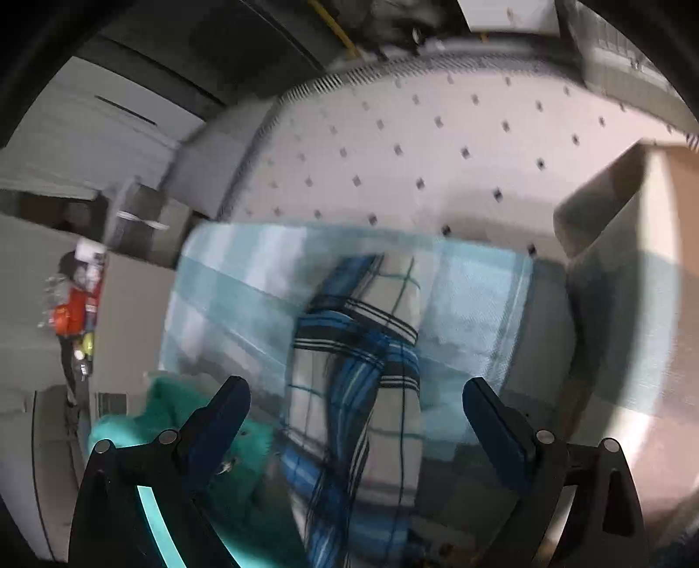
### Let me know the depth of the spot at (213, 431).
0.076m.

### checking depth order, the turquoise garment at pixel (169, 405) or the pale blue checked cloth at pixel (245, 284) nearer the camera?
The turquoise garment.

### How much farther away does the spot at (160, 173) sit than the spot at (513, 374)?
1.699m.

